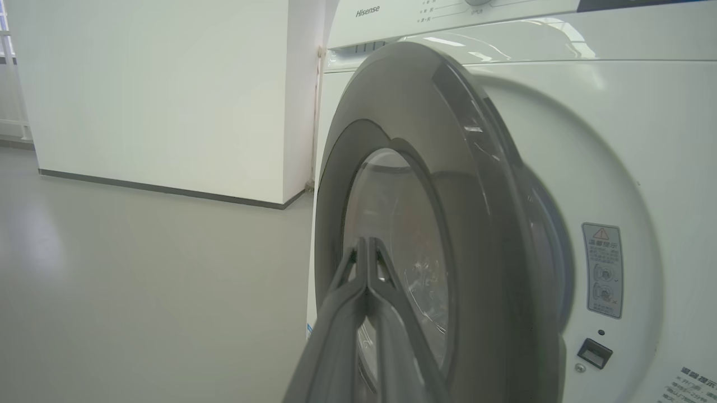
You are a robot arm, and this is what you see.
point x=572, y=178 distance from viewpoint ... 9.6 inches
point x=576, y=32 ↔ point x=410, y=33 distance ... 8.0 inches
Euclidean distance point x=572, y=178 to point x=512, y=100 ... 3.7 inches
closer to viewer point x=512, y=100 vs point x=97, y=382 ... point x=512, y=100
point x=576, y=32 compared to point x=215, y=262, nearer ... point x=576, y=32
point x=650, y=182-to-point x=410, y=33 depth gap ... 6.6 inches
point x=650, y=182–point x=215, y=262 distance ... 55.3 inches
